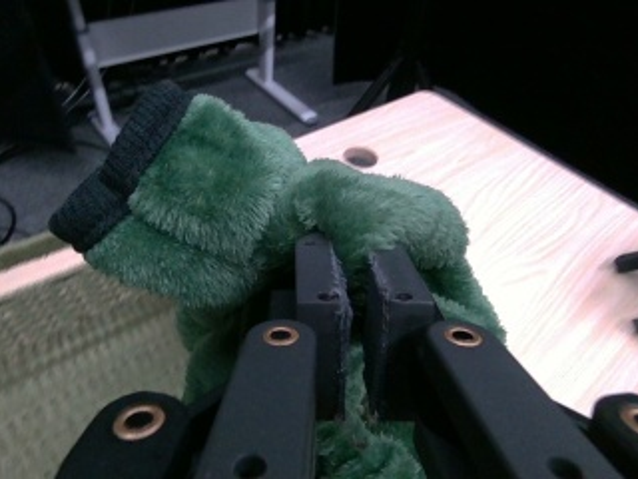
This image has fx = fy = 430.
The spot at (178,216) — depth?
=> Roughly 11.9 cm.
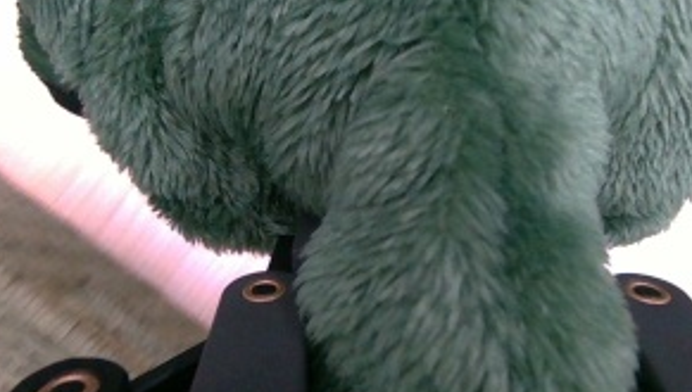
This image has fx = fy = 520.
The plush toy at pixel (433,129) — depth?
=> Roughly 6.7 cm.
